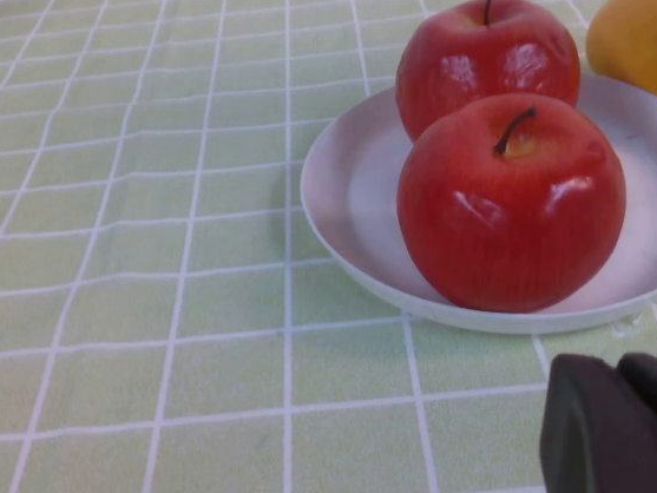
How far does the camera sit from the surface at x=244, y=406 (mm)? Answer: 260
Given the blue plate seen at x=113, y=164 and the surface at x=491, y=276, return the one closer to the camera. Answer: Blue plate not found
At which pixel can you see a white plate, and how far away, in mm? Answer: x=347, y=189, 345 millimetres
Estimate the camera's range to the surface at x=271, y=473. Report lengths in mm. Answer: 239
